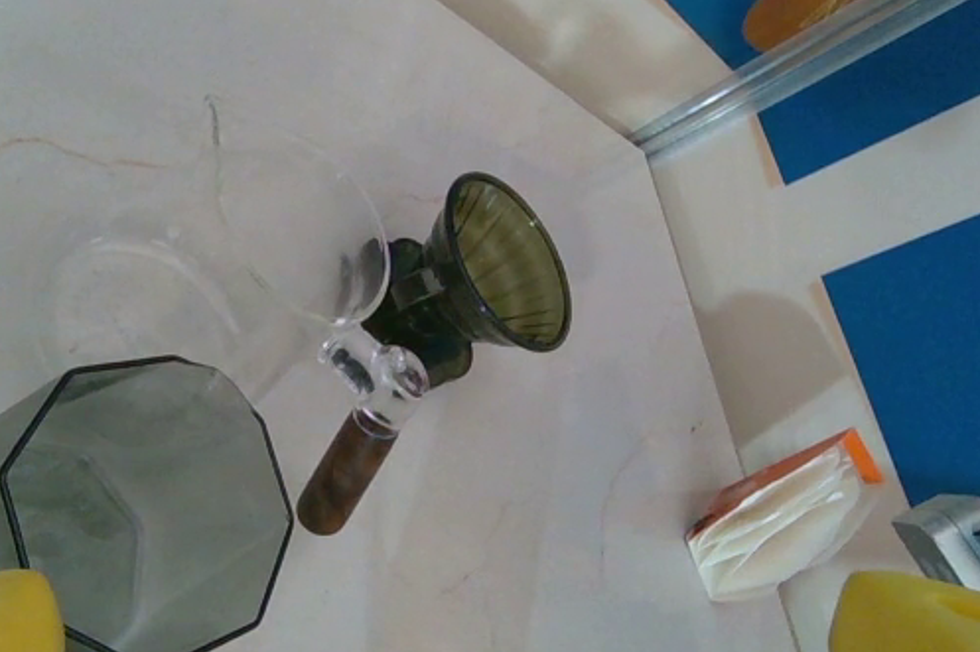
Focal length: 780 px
Which direction should a lid resting on the grey faceted cup be shifted in the image to cover the brown handle instead, right or left?
Right
From the camera's view, does putting your hand on the left side of the grey faceted cup and pushing move the grey faceted cup toward the brown handle?
Yes
